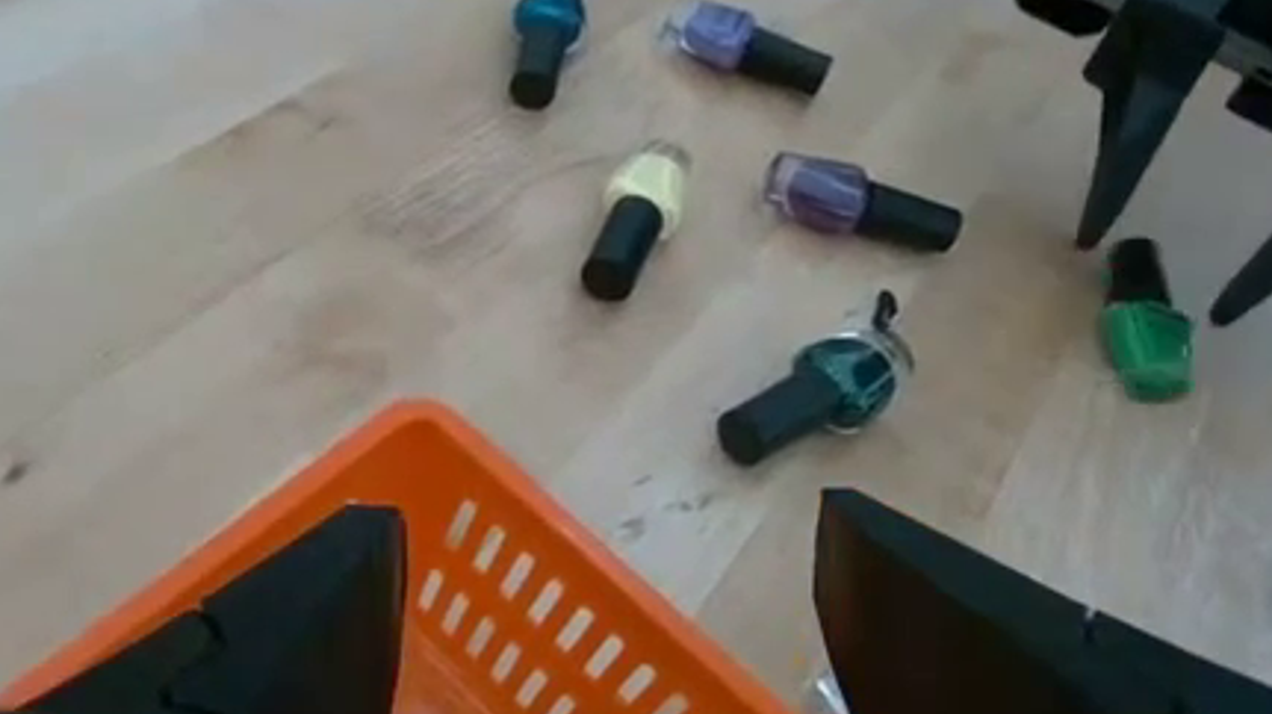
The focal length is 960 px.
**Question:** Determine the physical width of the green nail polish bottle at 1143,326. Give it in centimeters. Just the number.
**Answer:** 2.6

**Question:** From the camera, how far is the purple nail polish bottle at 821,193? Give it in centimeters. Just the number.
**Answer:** 30.4

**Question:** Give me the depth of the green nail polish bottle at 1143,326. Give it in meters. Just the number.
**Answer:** 0.296

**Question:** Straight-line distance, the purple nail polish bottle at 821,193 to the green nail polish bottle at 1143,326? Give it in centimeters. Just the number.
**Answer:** 10.7

